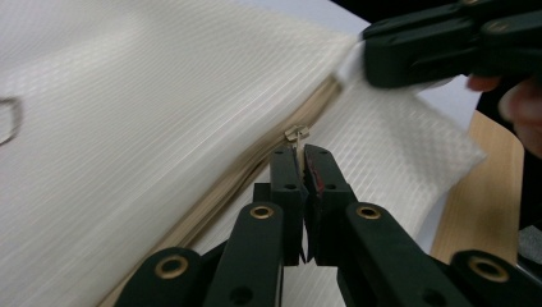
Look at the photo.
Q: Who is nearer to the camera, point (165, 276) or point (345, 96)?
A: Point (165, 276)
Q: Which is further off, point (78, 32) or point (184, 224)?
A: Point (78, 32)
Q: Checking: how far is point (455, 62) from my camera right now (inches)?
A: 4.3 inches
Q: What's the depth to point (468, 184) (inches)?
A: 8.1 inches
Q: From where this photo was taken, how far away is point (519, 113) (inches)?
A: 4.1 inches
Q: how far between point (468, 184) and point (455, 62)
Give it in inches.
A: 5.3 inches
